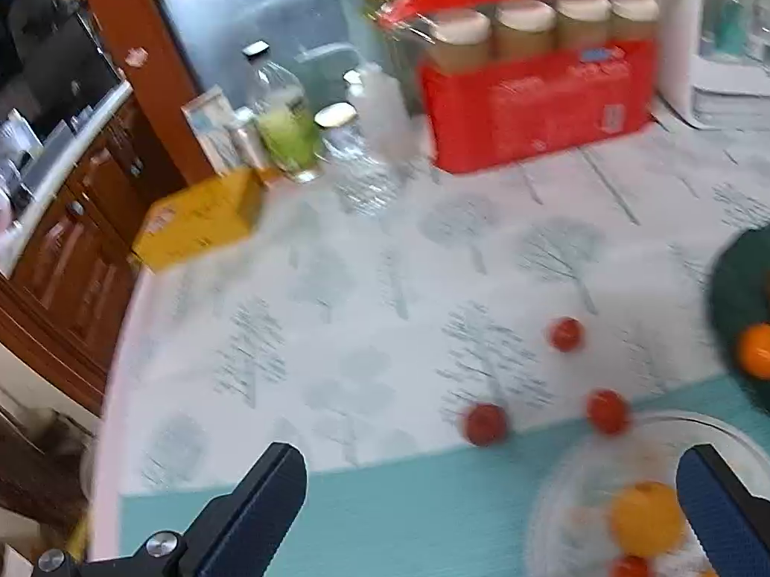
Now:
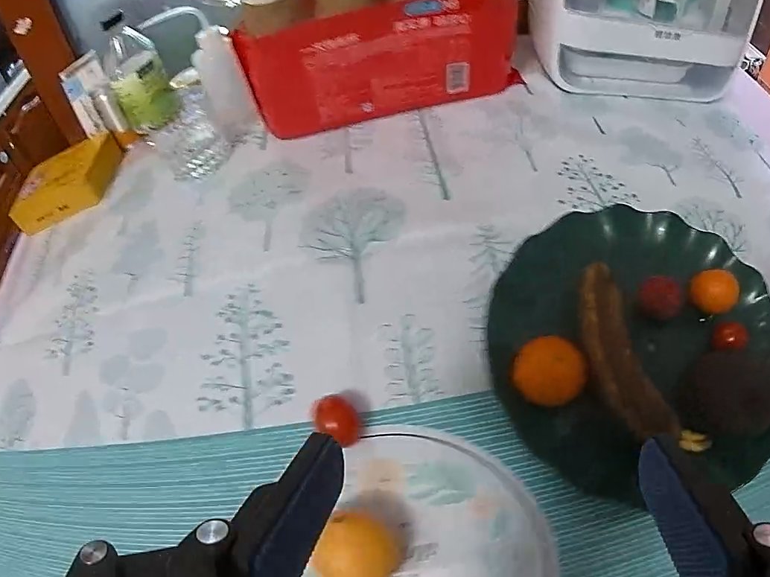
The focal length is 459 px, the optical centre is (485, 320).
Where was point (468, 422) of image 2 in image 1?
[709, 401]
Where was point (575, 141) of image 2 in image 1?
[717, 171]
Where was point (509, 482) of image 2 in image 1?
[747, 445]
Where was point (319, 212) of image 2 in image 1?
[523, 238]
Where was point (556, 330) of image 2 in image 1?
[760, 319]
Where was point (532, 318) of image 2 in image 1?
[739, 312]
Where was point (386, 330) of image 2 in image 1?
[622, 334]
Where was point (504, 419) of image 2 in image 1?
[738, 395]
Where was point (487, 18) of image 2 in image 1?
[639, 65]
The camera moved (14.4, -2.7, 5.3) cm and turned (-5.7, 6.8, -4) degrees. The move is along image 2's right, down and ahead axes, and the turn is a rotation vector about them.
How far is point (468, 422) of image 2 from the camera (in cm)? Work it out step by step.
In image 1: (709, 401)
Lens distortion: too large to triangulate
Depth by eye ~ 30.3 cm
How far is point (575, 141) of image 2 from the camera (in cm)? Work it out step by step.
In image 1: (717, 171)
Lens distortion: too large to triangulate
Depth by eye ~ 44.3 cm
